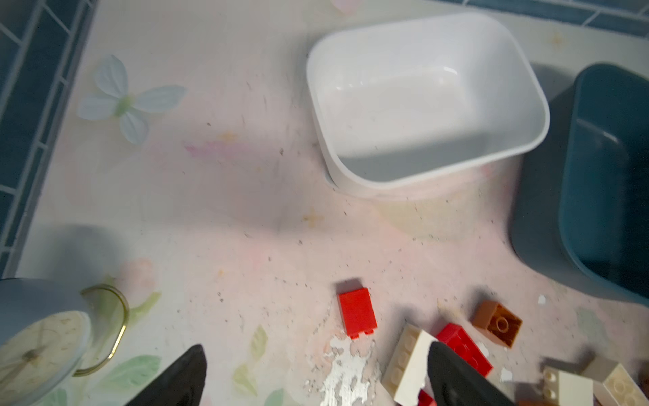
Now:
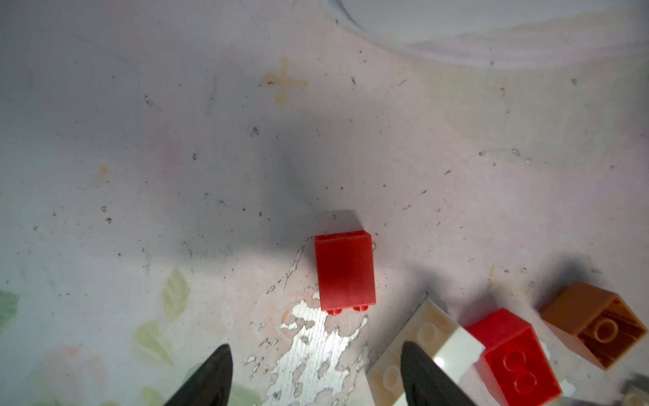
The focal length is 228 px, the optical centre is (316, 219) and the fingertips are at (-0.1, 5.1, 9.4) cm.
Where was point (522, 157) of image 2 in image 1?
[434, 238]
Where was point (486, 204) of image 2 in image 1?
[424, 264]
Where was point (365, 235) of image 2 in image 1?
[365, 289]
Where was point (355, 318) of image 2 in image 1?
[367, 343]
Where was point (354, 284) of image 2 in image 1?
[363, 317]
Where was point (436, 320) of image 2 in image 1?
[412, 332]
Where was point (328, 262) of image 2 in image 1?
[347, 307]
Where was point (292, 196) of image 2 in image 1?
[322, 273]
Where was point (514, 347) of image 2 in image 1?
[458, 342]
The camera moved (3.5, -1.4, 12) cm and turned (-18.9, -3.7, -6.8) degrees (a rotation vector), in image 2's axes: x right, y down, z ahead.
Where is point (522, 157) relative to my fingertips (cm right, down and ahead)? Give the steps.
Match in image 1: (434, 238)
Lens distortion: small
With the camera's turn undone = (434, 238) rotated by (18.9, 3.7, 6.8) degrees = (457, 177)
Disparity in x = 457 − 522 = -65 px
Pixels from centre = 457 − 316 = 141 px
Depth = (focal length × move right − pixels from centre × move ahead) ÷ disparity = (228 × 3.5 − 141 × 12) ÷ (-65) = (798 − 1692) ÷ (-65) = -894 ÷ (-65) = 13.8 cm
Right of the camera ≈ 12.5 cm
Down from the camera ≈ -3.5 cm
From the fingertips = (right, down, depth) − fingertips = (12.5, -3.5, 13.8) − (-0.1, 5.1, 9.4) = (12.6, -8.6, 4.4) cm
Would the fingertips close on that exact spot? no
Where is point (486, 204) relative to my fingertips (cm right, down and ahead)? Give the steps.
Match in image 1: (424, 264)
Lens distortion: small
With the camera's turn undone = (424, 264) rotated by (18.9, 3.7, 6.8) degrees = (439, 202)
Disparity in x = 439 − 486 = -47 px
Pixels from centre = 439 − 316 = 123 px
Depth = (focal length × move right − pixels from centre × move ahead) ÷ disparity = (228 × 3.5 − 123 × 12) ÷ (-47) = (798 − 1476) ÷ (-47) = -678 ÷ (-47) = 14.4 cm
Right of the camera = (x − centre x) × depth ÷ focal length = (486 − 316) × 14.4 ÷ 228 = 10.7 cm
Down from the camera = (y − centre y) × depth ÷ focal length = (204 − 219) × 14.4 ÷ 228 = -0.9 cm
From the fingertips = (right, down, depth) − fingertips = (10.7, -0.9, 14.4) − (-0.1, 5.1, 9.4) = (10.8, -6.0, 5.0) cm
Would the fingertips close on that exact spot? no
